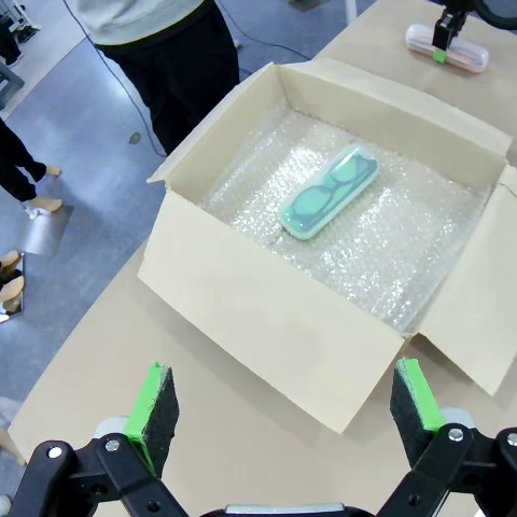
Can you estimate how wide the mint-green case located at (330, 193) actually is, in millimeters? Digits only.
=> 57
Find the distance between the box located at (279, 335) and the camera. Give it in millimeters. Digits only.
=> 414
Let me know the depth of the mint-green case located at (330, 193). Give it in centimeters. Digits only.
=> 51.7
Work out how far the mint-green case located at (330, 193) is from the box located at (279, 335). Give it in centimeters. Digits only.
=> 21.3
